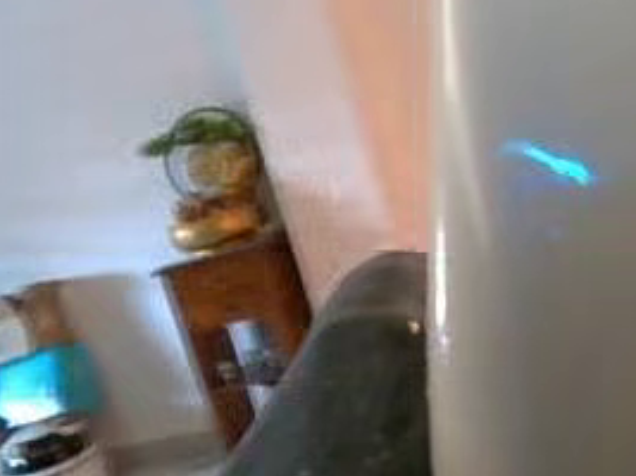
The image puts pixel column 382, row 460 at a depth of 5.9 centimetres.
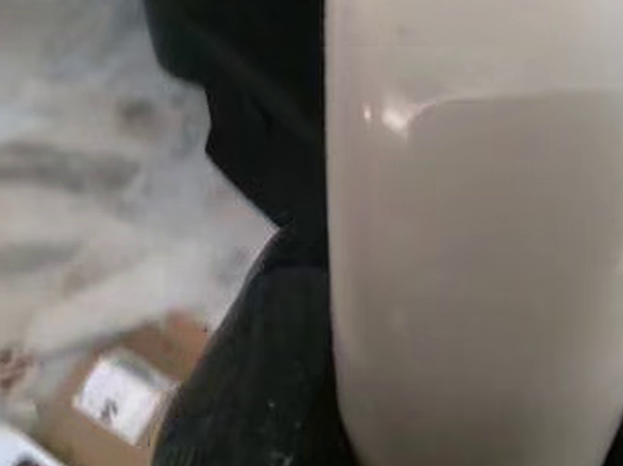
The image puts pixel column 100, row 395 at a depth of 81.6 centimetres.
